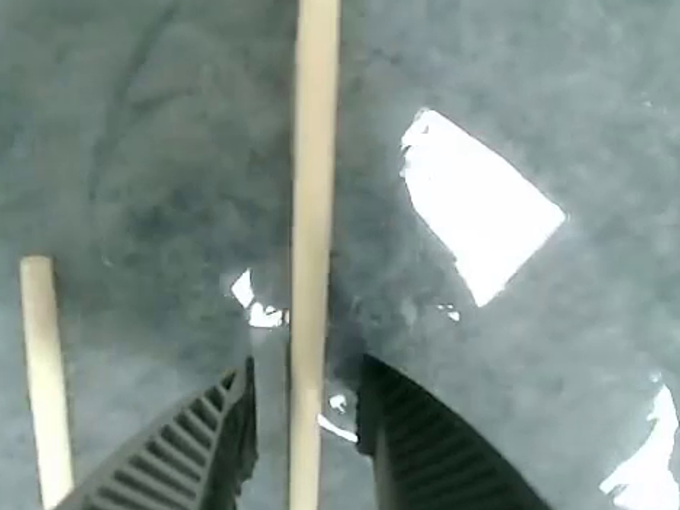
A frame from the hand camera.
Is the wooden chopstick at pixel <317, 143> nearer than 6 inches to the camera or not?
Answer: Yes.
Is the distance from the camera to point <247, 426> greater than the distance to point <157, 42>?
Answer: Yes.
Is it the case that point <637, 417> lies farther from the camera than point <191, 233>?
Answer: Yes.
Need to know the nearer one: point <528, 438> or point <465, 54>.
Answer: point <465, 54>
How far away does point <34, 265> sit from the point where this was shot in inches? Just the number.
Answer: 4
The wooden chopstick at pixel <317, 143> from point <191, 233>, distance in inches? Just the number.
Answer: 1
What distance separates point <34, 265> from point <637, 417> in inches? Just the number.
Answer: 5
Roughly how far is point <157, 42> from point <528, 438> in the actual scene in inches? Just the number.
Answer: 4
